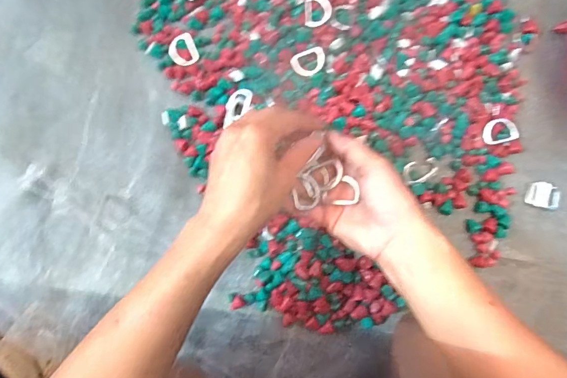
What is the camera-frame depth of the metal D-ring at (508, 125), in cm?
41.2
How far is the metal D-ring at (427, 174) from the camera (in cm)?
42.9
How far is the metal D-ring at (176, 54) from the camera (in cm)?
45.5
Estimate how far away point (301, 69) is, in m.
0.426
